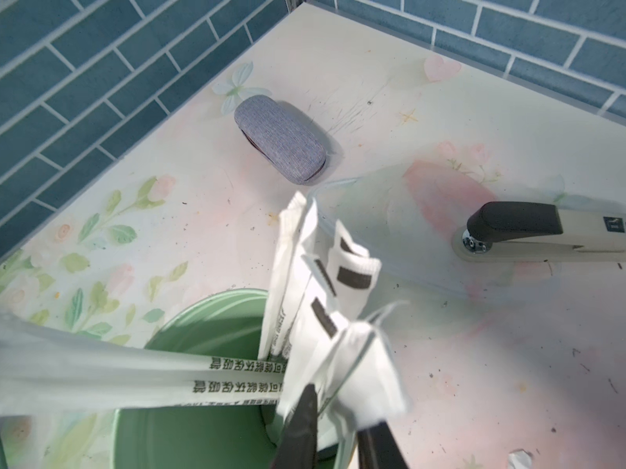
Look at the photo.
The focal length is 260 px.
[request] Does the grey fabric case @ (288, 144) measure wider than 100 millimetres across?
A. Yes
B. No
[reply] B
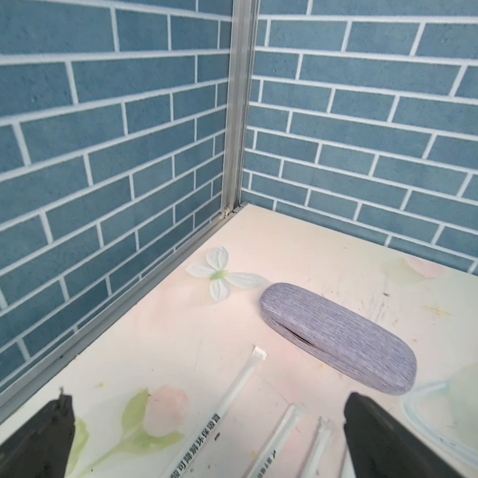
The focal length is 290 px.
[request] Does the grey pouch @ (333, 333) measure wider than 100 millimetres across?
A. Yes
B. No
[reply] B
